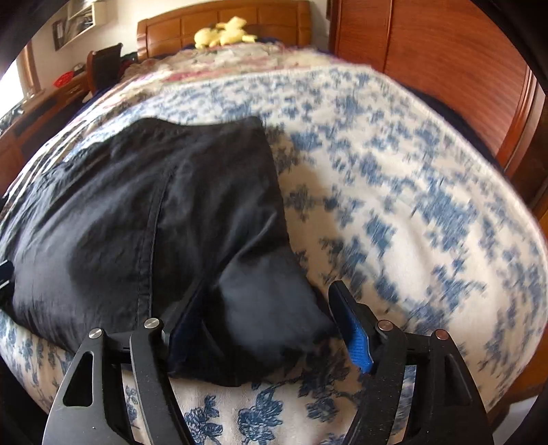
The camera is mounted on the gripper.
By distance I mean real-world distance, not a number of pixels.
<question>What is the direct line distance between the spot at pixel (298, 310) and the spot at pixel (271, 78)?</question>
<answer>The distance is about 612 millimeters.</answer>
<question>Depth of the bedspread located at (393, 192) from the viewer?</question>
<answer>The camera is 200 millimeters from the bedspread located at (393, 192).</answer>
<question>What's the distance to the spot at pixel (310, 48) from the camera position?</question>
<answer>I'd say 1103 millimeters.</answer>
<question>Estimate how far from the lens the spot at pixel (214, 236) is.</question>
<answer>It's 134 millimeters away.</answer>
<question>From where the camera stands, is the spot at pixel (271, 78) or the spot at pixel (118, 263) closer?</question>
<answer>I'd say the spot at pixel (118, 263).</answer>
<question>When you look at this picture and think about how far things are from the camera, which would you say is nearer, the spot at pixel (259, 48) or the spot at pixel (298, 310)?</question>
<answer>It looks like the spot at pixel (298, 310) is nearer.</answer>
